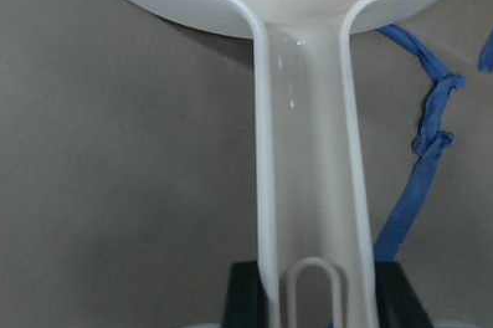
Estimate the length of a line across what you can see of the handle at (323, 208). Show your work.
Actual span ≈ 2.7 cm
Edge pixels: (258, 213), (365, 205)
Span in the image = sqrt((365 - 258)^2 + (213 - 205)^2) = 107 px
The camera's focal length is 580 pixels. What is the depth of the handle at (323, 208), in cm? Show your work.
Depth = focal length * actual span / span in the image = 580 * 2.7 / 107 = 14.6 cm
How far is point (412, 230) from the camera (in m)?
0.248
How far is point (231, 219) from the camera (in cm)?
24.6
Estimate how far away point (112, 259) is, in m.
0.241
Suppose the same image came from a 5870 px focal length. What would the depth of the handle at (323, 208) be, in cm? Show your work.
Depth = focal length * actual span / span in the image = 5870 * 2.7 / 107 = 148.1 cm
